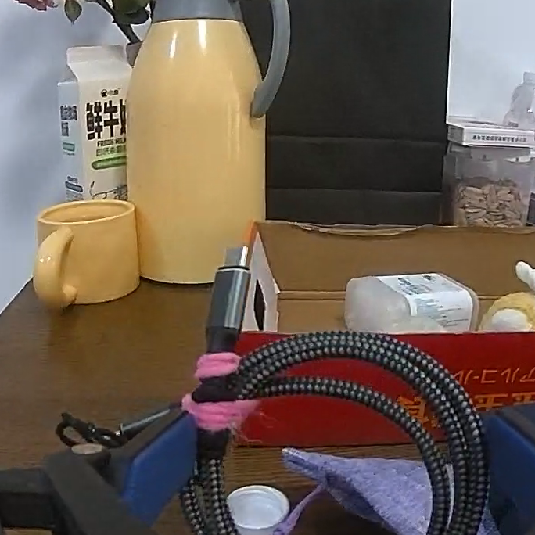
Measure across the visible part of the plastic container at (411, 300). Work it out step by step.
Real size ~ 10.0 cm
Edges: (344, 304), (477, 302)
Apparent size = sqrt((477 - 344)**2 + (304 - 302)**2) = 133 px
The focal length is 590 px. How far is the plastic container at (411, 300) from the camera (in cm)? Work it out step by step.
Distance from the camera = focal length * real size / apparent size = 590 * 10.0 / 133 = 44.4 cm
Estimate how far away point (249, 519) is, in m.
0.248
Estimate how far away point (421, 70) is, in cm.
66.3
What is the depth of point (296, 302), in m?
0.513
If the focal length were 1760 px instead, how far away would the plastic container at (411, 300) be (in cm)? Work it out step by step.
Distance from the camera = focal length * real size / apparent size = 1760 * 10.0 / 133 = 132.3 cm
